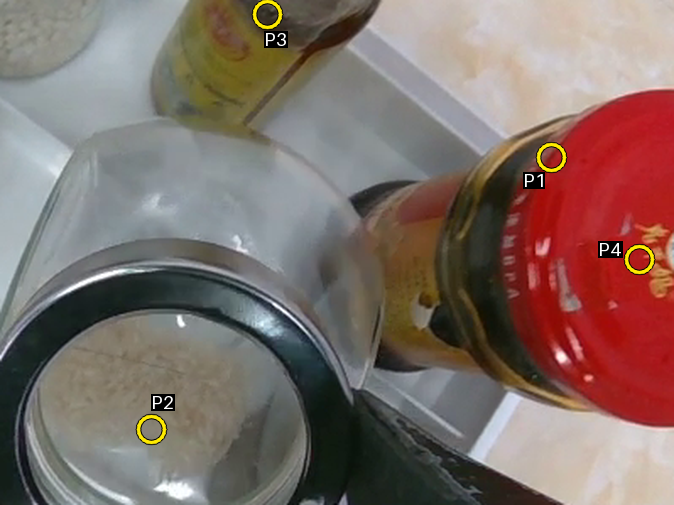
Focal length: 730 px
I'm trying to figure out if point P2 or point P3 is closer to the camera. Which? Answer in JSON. {"answer": "point P2"}
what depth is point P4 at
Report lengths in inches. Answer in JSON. {"answer_in": 6.0}
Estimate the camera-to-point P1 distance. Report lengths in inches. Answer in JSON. {"answer_in": 6.0}
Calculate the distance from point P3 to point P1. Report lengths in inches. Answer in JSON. {"answer_in": 2.5}
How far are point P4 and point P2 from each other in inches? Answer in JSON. {"answer_in": 3.9}
